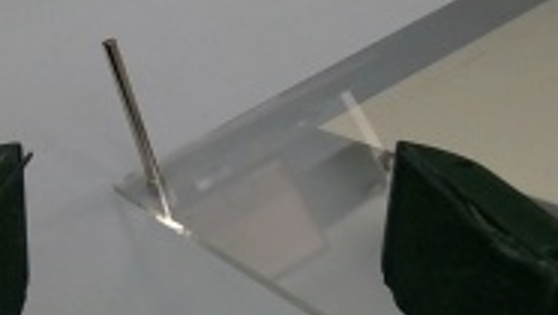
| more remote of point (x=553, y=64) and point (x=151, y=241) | point (x=553, y=64) |
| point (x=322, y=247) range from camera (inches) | 11 |
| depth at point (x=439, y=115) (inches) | 13 |
